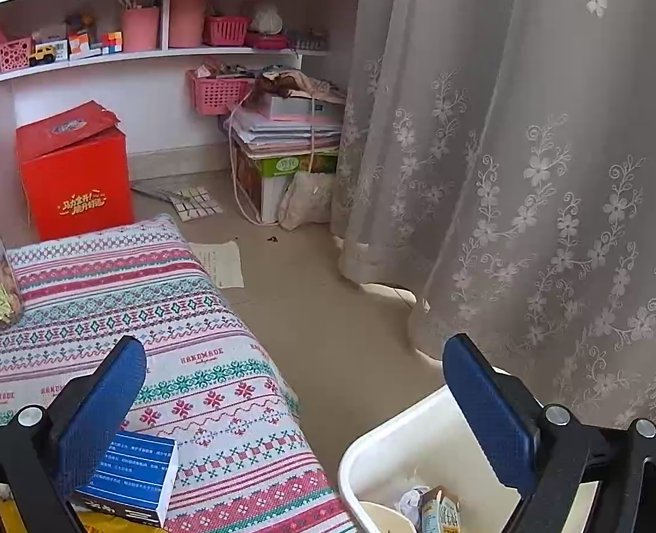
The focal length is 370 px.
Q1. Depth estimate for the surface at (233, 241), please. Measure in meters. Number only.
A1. 0.912

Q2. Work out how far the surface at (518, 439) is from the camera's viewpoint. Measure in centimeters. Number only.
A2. 6.7

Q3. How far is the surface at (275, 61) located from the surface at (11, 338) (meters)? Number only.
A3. 1.095

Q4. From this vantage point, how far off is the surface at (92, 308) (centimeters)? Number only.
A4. 32.9

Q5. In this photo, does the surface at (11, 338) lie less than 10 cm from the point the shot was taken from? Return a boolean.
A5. False

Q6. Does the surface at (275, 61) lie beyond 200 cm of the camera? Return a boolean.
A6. False

